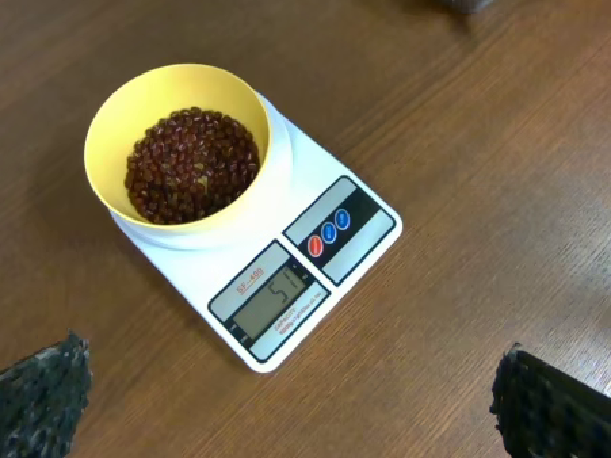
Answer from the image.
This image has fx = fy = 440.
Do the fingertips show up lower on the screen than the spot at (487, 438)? No.
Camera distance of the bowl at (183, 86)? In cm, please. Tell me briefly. It's about 31.6 centimetres away.
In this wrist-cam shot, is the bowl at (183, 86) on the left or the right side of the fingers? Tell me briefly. For the bowl at (183, 86), it's left.
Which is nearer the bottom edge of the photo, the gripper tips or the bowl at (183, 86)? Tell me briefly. The gripper tips are nearer the bottom of the photo than the bowl at (183, 86).
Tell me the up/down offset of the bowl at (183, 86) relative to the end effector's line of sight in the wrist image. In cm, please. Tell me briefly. Approximately 1.7 centimetres up.
